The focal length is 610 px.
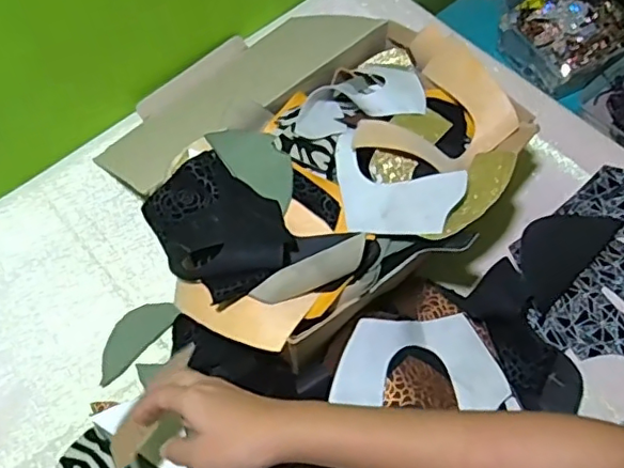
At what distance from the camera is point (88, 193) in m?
0.69

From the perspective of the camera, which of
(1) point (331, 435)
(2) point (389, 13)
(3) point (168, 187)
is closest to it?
(1) point (331, 435)

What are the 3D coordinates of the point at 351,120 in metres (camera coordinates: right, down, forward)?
(0.037, -0.108, 0.583)

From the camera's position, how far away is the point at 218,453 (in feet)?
1.34

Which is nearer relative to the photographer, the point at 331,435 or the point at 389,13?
the point at 331,435

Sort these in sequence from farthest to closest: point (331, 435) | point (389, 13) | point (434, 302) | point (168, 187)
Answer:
1. point (389, 13)
2. point (434, 302)
3. point (168, 187)
4. point (331, 435)

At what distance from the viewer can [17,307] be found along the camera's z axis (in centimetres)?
62.8

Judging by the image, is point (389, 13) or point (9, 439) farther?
point (389, 13)

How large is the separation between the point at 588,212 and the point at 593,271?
0.07m

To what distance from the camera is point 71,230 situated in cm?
67.0

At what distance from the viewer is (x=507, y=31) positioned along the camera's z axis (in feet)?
2.88

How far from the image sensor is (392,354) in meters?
0.55

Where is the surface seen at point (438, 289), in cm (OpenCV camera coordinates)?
(12.6, 5.5, 61.1)

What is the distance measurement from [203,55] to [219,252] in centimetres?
34.7

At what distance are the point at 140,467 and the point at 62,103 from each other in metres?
0.39

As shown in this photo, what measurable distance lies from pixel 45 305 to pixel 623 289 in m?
0.58

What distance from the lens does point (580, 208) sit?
0.64 m

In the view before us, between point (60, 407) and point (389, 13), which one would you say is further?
point (389, 13)

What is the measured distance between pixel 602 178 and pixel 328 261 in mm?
340

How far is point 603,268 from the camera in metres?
0.61

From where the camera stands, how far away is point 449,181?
20.36 inches

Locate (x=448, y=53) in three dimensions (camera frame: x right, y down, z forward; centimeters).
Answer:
(13.5, -17.9, 60.8)

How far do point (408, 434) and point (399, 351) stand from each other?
0.17 meters
